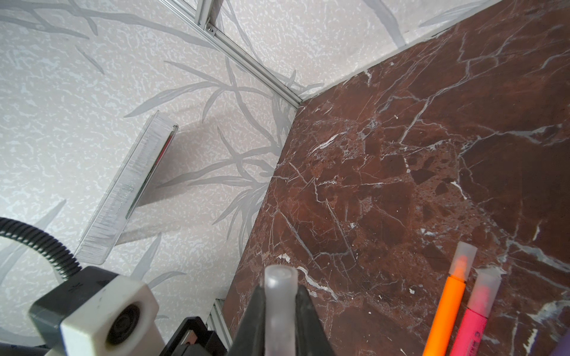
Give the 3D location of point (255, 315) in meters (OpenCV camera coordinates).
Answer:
(-0.008, 0.045, 0.071)

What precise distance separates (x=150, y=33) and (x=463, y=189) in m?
0.779

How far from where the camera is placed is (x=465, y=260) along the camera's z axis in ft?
0.696

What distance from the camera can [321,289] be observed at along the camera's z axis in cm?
35.5

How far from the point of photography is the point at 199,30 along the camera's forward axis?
614 mm

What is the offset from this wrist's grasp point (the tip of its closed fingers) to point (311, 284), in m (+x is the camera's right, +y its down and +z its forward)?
(0.065, 0.134, 0.280)

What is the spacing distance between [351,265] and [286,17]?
55.4cm

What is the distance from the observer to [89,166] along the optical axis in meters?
0.514

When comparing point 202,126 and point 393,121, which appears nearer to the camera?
point 393,121

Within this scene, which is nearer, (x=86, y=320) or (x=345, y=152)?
(x=86, y=320)

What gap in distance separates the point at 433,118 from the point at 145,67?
695mm

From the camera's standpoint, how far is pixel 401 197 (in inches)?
11.97

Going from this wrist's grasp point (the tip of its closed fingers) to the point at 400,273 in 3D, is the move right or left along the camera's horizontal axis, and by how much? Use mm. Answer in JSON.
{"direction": "right", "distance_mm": 164}

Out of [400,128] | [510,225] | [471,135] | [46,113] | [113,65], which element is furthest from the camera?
[113,65]

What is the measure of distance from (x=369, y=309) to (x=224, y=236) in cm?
51.3

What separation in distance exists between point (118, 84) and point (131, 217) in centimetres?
34.0

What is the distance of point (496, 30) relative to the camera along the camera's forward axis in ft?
0.942

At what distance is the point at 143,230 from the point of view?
1.887 feet

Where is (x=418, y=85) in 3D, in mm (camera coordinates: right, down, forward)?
(251, -158, 357)

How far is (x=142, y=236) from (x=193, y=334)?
20.29 inches

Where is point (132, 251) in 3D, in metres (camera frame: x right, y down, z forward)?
(-0.409, 0.190, 0.565)

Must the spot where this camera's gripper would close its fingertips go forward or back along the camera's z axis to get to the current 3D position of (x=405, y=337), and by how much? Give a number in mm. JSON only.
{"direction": "forward", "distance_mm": 142}

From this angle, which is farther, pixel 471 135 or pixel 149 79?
pixel 149 79

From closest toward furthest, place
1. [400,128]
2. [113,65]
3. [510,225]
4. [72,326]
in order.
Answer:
1. [72,326]
2. [510,225]
3. [400,128]
4. [113,65]

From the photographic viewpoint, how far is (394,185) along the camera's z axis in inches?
12.60

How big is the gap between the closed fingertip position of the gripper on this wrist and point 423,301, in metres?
0.240

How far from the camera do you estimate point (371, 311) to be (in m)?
0.276
